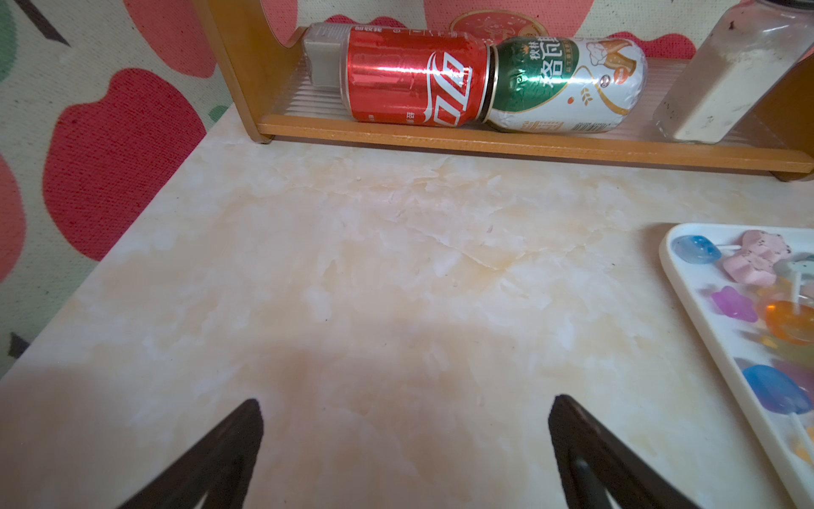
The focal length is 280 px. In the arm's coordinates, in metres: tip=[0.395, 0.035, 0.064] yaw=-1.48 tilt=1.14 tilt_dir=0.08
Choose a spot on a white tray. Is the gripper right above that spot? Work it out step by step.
White tray: pixel (730, 336)
Going straight down, the gripper lands at: (399, 436)
Gap right in the picture: about 0.195 m
Gap up in the picture: about 0.047 m
Picture right, in the arm's axes = (cos(yaw), sin(yaw)) = (cos(-1.48), sin(-1.48)) = (0.091, -0.996)
Picture up, in the arm's axes = (-sin(yaw), cos(yaw)) = (0.996, 0.091)
Move = gap right * picture right + gap up * picture up = 0.195 * (0.091, -0.996) + 0.047 * (0.996, 0.091) = (0.065, -0.190) m
New position = tip + move = (0.395, 0.035) + (0.065, -0.190) = (0.460, -0.155) m
Length of the move = sqrt(0.065^2 + (-0.190)^2) = 0.201 m
Lined up (within 0.02 m)? 0.201 >= 0.02, so no
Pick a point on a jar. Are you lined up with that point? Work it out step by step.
Jar: pixel (719, 82)
Going straight down, the gripper lands at: (399, 436)
Gap right in the picture: about 0.236 m
Gap up in the picture: about 0.202 m
Picture right, in the arm's axes = (cos(yaw), sin(yaw)) = (cos(-1.48), sin(-1.48)) = (0.091, -0.996)
Picture up, in the arm's axes = (-sin(yaw), cos(yaw)) = (0.996, 0.091)
Move = gap right * picture right + gap up * picture up = 0.236 * (0.091, -0.996) + 0.202 * (0.996, 0.091) = (0.223, -0.217) m
New position = tip + move = (0.395, 0.035) + (0.223, -0.217) = (0.618, -0.182) m
Length of the move = sqrt(0.223^2 + (-0.217)^2) = 0.311 m
Lined up (within 0.02 m)? 0.311 >= 0.02, so no
